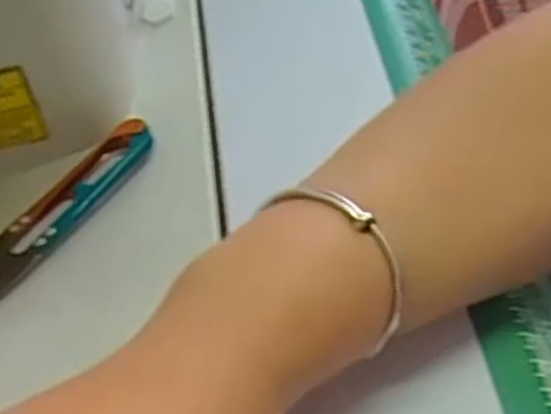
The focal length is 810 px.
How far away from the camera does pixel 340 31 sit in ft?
1.47

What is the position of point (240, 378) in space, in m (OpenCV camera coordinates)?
(-0.009, 0.043, 0.206)

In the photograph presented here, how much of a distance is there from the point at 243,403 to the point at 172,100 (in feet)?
0.59

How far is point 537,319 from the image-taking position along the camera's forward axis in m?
0.27

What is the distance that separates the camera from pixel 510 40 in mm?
276

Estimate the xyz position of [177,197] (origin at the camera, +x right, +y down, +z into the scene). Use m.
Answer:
(-0.040, -0.004, 0.332)

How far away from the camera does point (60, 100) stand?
1.031 ft

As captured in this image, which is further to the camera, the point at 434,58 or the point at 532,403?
the point at 434,58

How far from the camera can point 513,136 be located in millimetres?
245

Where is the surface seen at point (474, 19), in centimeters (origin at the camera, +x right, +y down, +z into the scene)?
(22.1, -20.7, 88.7)

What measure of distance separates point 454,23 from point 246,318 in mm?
808

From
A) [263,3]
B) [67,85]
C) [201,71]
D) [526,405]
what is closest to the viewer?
[526,405]

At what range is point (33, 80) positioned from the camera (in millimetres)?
305

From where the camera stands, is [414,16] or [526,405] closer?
[526,405]

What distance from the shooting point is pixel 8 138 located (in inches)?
12.61

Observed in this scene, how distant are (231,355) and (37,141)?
15.8 centimetres

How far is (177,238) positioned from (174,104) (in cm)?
6.3

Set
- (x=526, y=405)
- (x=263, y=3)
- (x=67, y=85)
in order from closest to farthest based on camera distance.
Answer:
(x=526, y=405), (x=67, y=85), (x=263, y=3)

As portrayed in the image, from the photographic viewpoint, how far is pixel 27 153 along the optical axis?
327mm

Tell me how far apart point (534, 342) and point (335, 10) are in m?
0.23

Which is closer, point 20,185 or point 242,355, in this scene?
point 242,355

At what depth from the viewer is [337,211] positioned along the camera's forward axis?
0.23 meters

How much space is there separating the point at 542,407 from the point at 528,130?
0.08 meters
